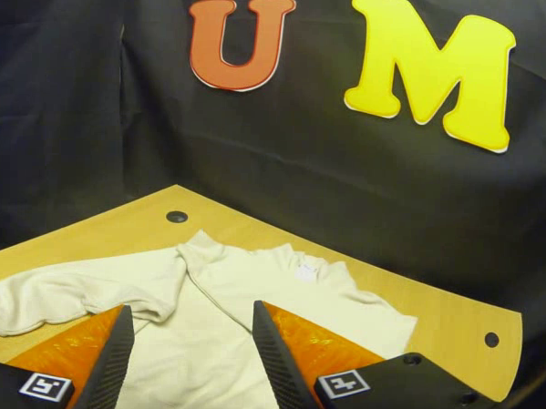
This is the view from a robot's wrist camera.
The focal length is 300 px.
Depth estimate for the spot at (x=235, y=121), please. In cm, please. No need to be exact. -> 73 cm or so.
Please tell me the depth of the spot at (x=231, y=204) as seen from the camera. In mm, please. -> About 824 mm.
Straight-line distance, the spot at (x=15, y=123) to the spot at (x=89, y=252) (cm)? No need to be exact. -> Looks like 63 cm.
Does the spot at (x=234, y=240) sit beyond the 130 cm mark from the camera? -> no
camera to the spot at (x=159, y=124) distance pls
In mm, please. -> 842 mm or so.
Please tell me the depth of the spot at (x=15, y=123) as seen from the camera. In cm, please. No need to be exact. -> Somewhere near 64 cm.
